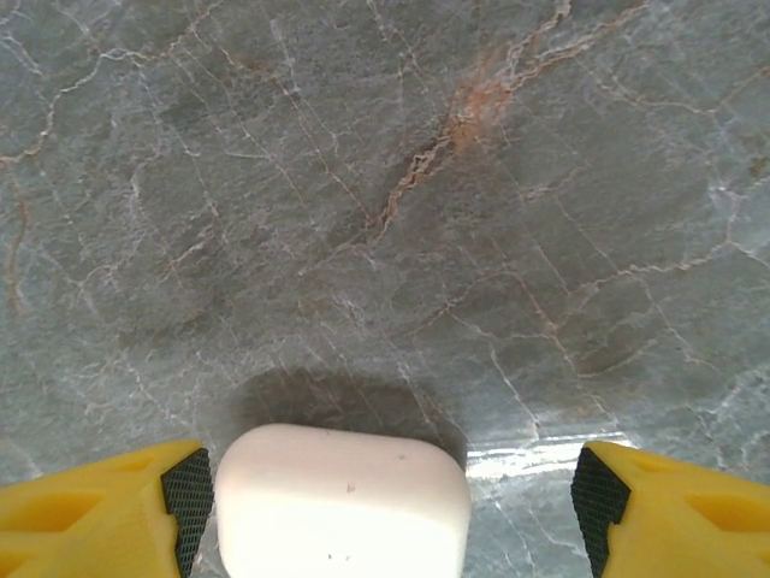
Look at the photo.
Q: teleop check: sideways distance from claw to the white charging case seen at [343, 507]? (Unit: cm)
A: Left 1.0 cm.
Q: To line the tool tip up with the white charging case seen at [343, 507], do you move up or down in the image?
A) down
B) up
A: A
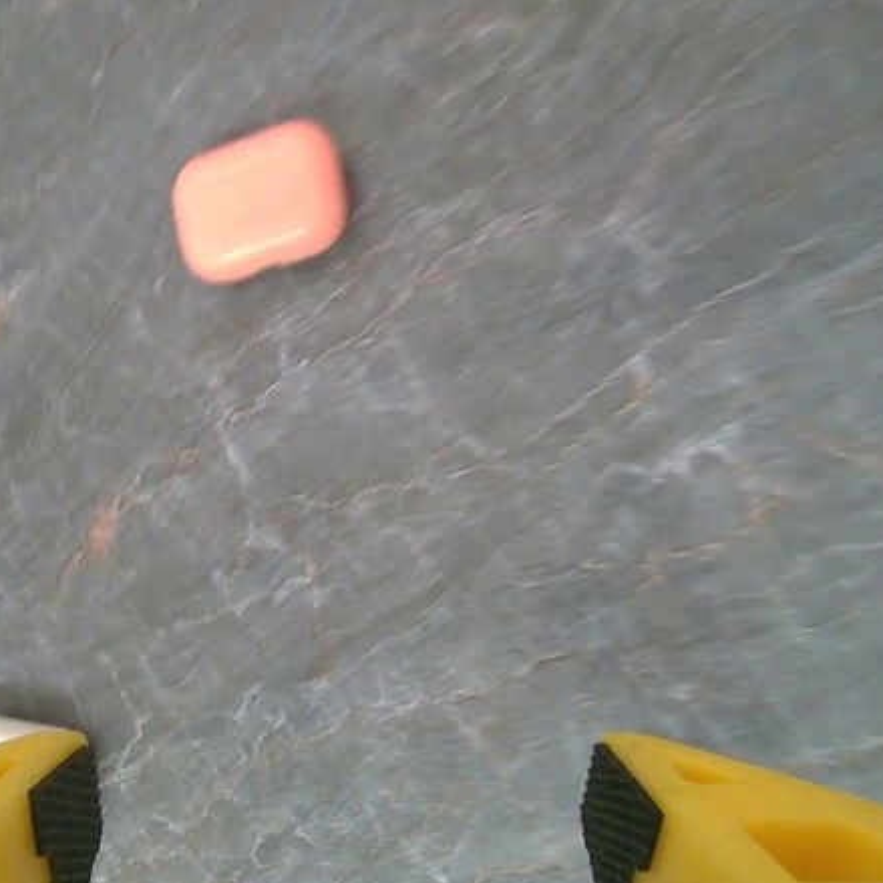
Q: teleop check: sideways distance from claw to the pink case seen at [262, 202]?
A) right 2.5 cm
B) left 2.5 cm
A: B
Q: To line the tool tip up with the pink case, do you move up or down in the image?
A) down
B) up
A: B
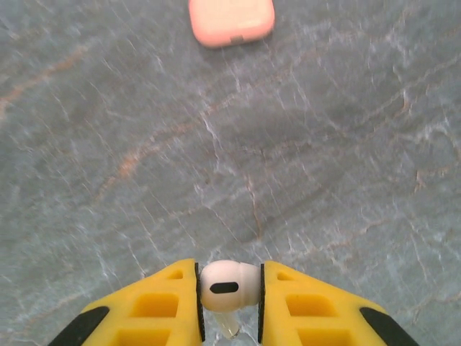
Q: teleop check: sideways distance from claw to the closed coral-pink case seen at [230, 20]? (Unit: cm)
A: Left 0.2 cm.
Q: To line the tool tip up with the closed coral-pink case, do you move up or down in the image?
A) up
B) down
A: A
